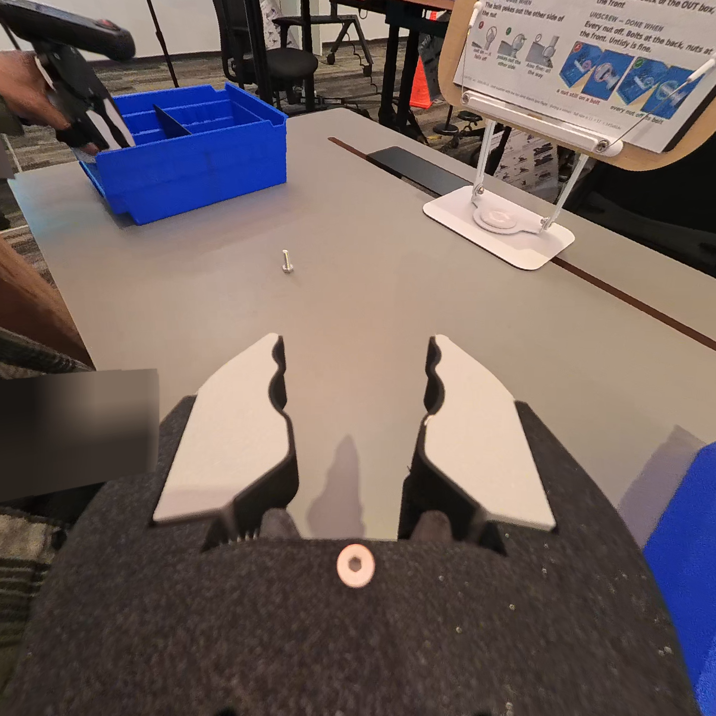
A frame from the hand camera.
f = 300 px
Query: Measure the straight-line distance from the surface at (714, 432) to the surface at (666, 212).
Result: 91.9 cm
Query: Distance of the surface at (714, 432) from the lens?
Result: 30.9 cm
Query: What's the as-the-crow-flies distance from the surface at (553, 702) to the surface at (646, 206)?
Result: 129.0 cm
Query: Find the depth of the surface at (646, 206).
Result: 89.1 cm
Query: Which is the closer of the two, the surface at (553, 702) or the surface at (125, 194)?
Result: The surface at (553, 702)
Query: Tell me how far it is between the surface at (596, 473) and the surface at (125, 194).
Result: 65.1 cm
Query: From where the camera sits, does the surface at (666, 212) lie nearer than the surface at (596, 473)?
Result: Nope
